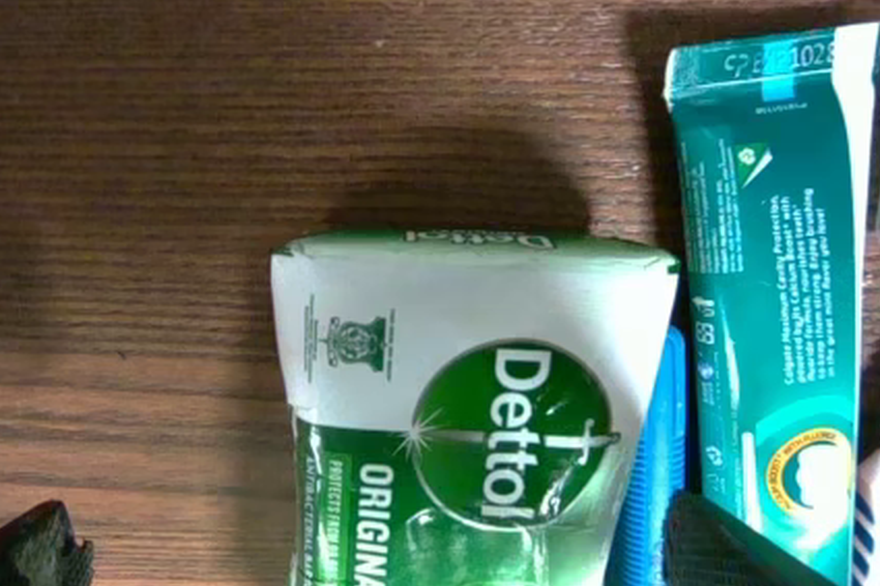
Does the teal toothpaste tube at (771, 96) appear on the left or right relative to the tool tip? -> Right, no doubt.
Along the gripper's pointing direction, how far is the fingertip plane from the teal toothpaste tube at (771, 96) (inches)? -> 1.4 inches more.
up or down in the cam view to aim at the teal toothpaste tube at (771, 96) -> Up, as the camera sees it.
